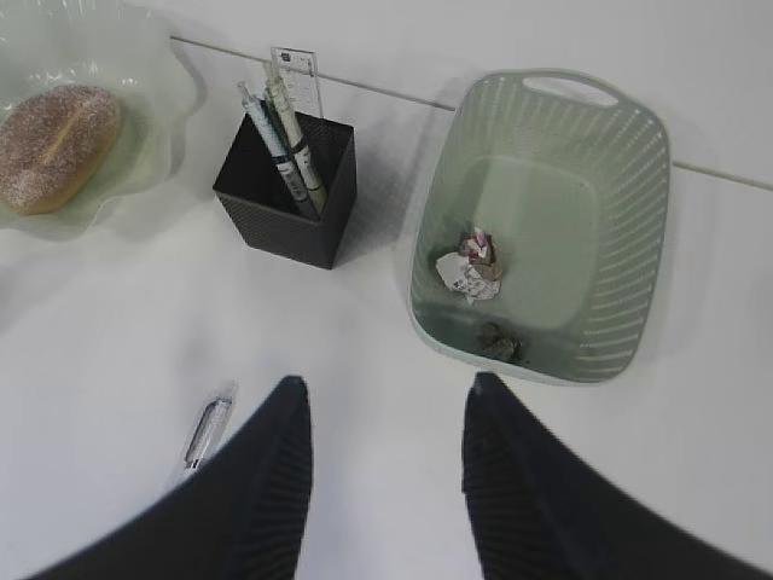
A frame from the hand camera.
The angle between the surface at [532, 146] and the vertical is 17°.
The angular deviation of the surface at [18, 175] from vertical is 49°.
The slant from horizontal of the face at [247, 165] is 86°.
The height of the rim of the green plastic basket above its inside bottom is 3.3in.
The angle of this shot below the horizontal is 75°.
